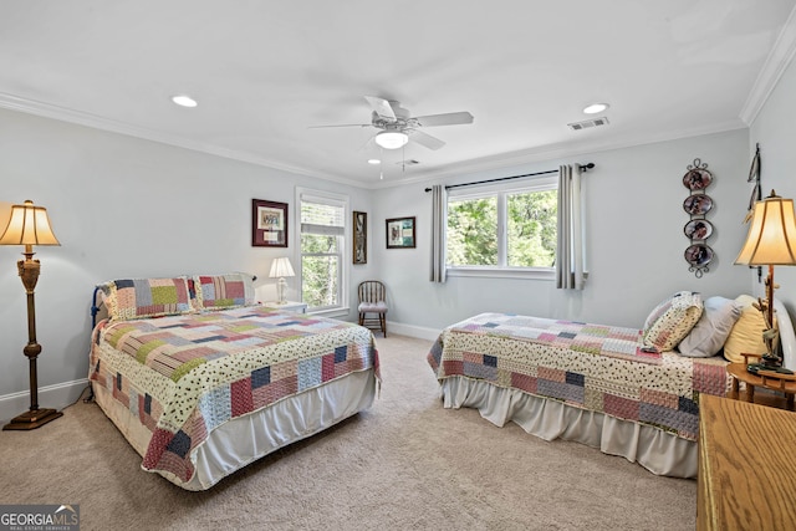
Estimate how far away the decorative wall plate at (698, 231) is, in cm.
331.8
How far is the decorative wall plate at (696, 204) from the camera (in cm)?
330.9
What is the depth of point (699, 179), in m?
3.32
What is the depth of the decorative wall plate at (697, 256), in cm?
331.4
